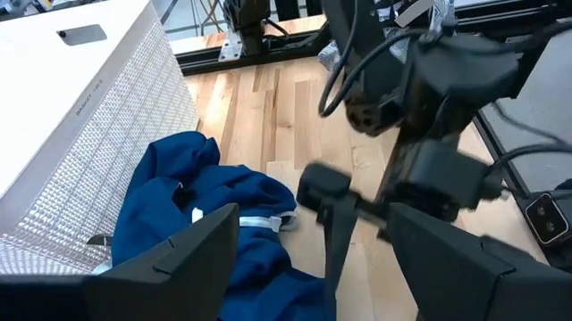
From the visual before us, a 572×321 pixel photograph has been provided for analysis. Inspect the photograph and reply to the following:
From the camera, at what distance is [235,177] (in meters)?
0.350

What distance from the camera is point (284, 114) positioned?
53.1 centimetres

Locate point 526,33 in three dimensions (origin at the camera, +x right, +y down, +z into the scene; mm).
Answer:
(480, -262, 576)

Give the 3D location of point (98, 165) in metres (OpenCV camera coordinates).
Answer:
(-0.193, 0.002, 0.292)

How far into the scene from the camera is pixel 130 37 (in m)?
0.351

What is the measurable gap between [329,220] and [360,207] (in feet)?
0.096

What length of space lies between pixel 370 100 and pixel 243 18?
0.392 meters

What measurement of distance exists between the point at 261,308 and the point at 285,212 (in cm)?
15.4

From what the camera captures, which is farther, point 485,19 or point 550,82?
point 550,82

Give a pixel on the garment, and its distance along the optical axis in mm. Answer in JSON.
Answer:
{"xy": [213, 189], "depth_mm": 336}

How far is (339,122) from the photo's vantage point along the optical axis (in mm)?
494

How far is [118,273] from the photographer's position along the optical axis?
0.190 ft

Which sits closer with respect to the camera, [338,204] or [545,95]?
[338,204]

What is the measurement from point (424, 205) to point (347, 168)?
214 mm

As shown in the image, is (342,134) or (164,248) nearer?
(164,248)

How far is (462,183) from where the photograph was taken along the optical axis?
189mm

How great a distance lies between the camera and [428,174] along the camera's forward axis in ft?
0.630

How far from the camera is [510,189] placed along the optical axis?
0.358m
